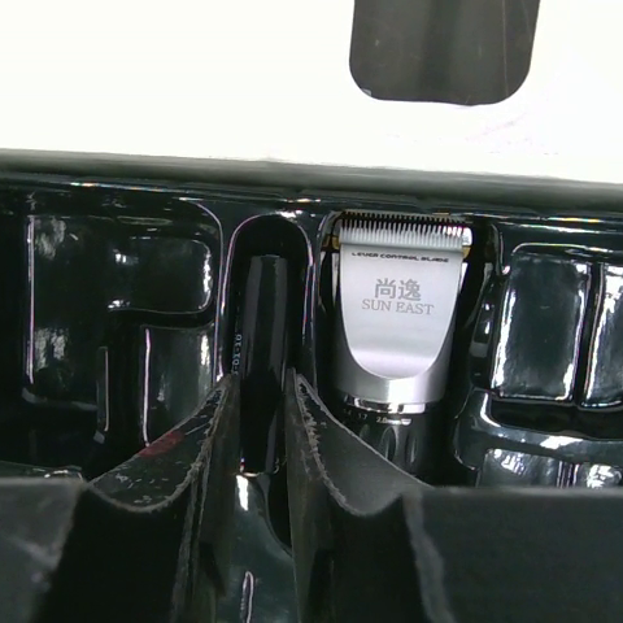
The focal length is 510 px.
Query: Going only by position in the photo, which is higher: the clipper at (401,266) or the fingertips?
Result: the clipper at (401,266)
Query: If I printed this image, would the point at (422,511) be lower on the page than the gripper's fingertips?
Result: yes
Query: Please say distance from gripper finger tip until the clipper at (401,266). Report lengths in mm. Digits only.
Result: 57
